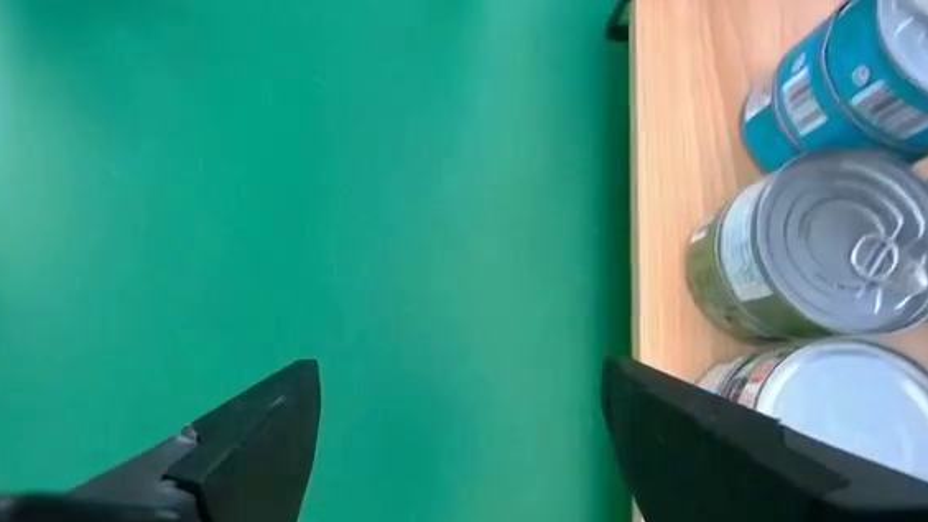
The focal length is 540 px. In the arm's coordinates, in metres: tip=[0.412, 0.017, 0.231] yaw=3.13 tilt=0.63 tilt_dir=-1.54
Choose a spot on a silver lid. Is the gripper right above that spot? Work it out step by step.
Silver lid: pixel (844, 392)
Going straight down, the gripper lands at: (433, 424)
Offset right in the image ~ 0.172 m
Offset up in the image ~ 0.009 m
Image right, in the arm's axes = (cos(yaw), sin(yaw)) = (cos(3.13), sin(3.13)) = (-1.000, 0.012)
Image up, in the arm's axes = (-sin(yaw), cos(yaw)) = (-0.012, -1.000)
Move = offset right * image right + offset up * image up = 0.172 * (-1.000, 0.012) + 0.009 * (-0.012, -1.000) = (-0.172, -0.007) m
Target = tip + move = (0.412, 0.017) + (-0.172, -0.007) = (0.240, 0.010) m
Distance to move = sqrt((-0.172)**2 + (-0.007)**2) = 0.172 m
Lined up (within 0.02 m)? 0.172 >= 0.02, so no
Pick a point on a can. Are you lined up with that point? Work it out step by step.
Can: pixel (808, 254)
Going straight down, the gripper lands at: (433, 424)
Offset right in the image ~ 0.164 m
Offset up in the image ~ 0.069 m
Image right, in the arm's axes = (cos(yaw), sin(yaw)) = (cos(3.13), sin(3.13)) = (-1.000, 0.012)
Image up, in the arm's axes = (-sin(yaw), cos(yaw)) = (-0.012, -1.000)
Move = offset right * image right + offset up * image up = 0.164 * (-1.000, 0.012) + 0.069 * (-0.012, -1.000) = (-0.165, -0.067) m
Target = tip + move = (0.412, 0.017) + (-0.165, -0.067) = (0.247, -0.050) m
Distance to move = sqrt((-0.165)**2 + (-0.067)**2) = 0.178 m
Lined up (within 0.02 m)? 0.178 >= 0.02, so no
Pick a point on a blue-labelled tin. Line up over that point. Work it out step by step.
Blue-labelled tin: pixel (877, 43)
Going straight down, the gripper lands at: (433, 424)
Offset right in the image ~ 0.185 m
Offset up in the image ~ 0.150 m
Image right, in the arm's axes = (cos(yaw), sin(yaw)) = (cos(3.13), sin(3.13)) = (-1.000, 0.012)
Image up, in the arm's axes = (-sin(yaw), cos(yaw)) = (-0.012, -1.000)
Move = offset right * image right + offset up * image up = 0.185 * (-1.000, 0.012) + 0.150 * (-0.012, -1.000) = (-0.187, -0.148) m
Target = tip + move = (0.412, 0.017) + (-0.187, -0.148) = (0.225, -0.131) m
Distance to move = sqrt((-0.187)**2 + (-0.148)**2) = 0.238 m
Lined up to begin with (within 0.02 m)? 0.238 >= 0.02, so no
